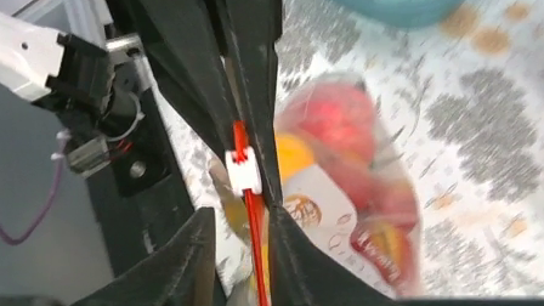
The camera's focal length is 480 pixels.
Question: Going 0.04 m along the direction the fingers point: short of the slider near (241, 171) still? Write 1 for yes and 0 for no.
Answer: 0

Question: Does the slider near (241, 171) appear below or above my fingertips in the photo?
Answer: above

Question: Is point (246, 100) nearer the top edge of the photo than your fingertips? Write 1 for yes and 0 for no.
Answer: 1

